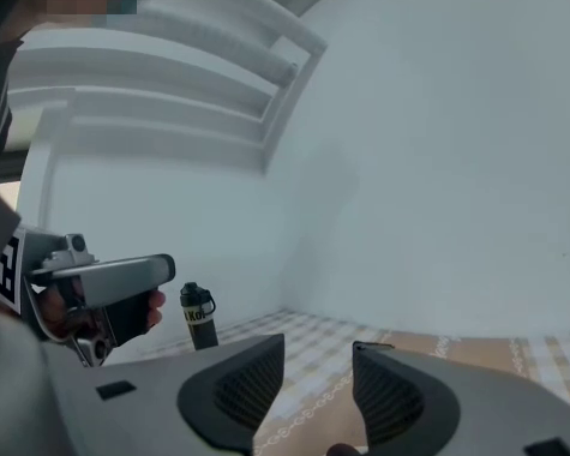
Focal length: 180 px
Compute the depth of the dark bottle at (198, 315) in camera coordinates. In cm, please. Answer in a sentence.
The photo places the dark bottle at (198, 315) at a depth of 46.2 centimetres.

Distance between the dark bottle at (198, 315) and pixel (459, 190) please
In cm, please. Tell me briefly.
Straight-line distance, the dark bottle at (198, 315) to pixel (459, 190): 73.6 centimetres.

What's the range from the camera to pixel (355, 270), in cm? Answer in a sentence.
As far as I can tell, pixel (355, 270) is 52.3 centimetres from the camera.

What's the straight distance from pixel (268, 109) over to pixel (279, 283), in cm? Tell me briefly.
The Euclidean distance from pixel (268, 109) to pixel (279, 283) measures 91.5 centimetres.

